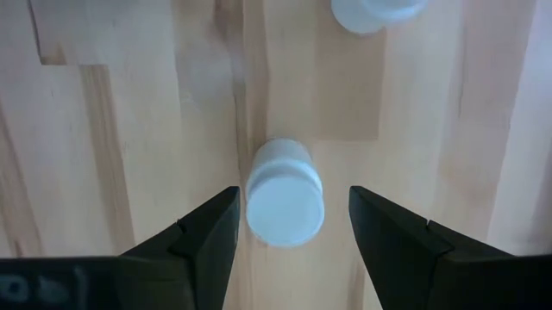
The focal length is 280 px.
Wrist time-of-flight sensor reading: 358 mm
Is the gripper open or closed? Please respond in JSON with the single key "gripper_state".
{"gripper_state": "open"}

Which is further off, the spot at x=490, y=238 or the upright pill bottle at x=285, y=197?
The spot at x=490, y=238

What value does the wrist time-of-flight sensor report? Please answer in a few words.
358 mm

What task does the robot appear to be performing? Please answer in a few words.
Grasping a cylindrical object.

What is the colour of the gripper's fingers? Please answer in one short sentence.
The gripper's fingers are black.

